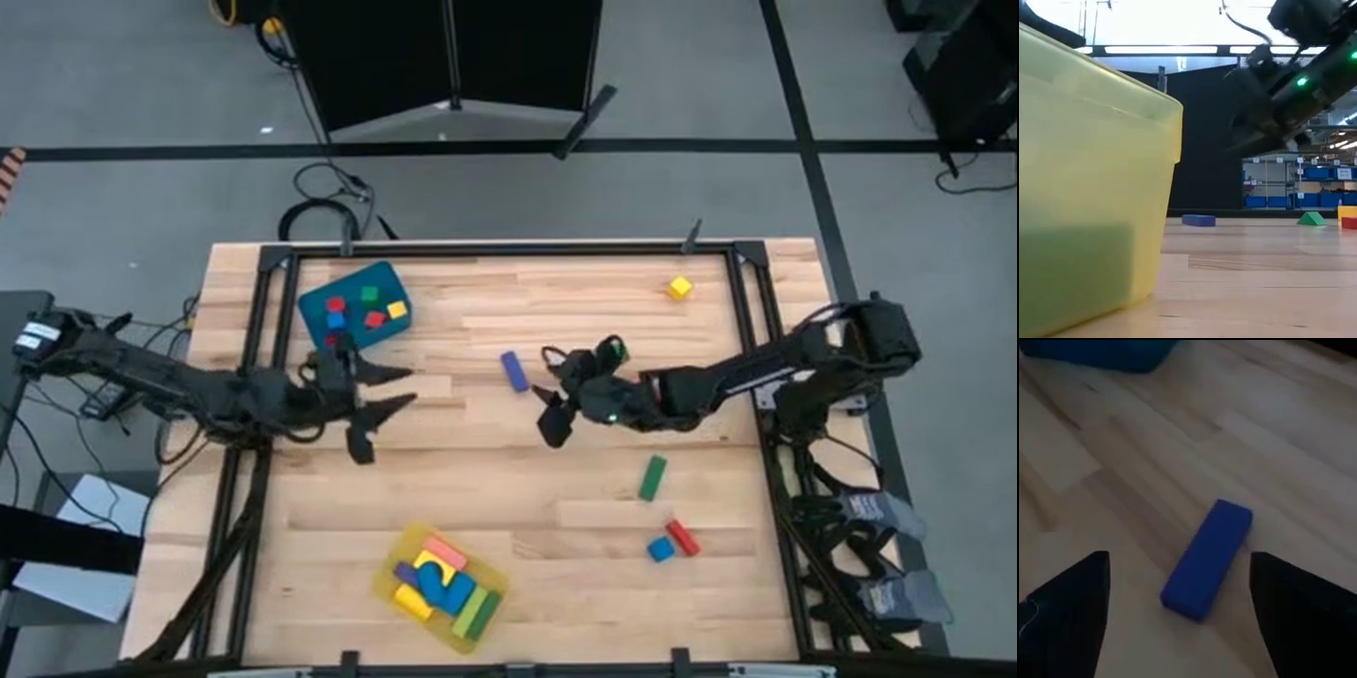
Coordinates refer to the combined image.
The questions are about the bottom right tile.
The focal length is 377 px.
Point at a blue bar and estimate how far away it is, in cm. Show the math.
Location: (1208, 556)
Edge pixels: (1187, 548), (1228, 568)
Apparent size = √((1228 - 1187)² + (568 - 548)²) = 46 px
True size ≈ 2.5 cm
Depth = focal length · true size / apparent size = 377 · 2.5 / 46 = 20.5 cm
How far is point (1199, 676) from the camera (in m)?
0.185
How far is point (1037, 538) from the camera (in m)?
0.251
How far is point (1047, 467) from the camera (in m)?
0.294
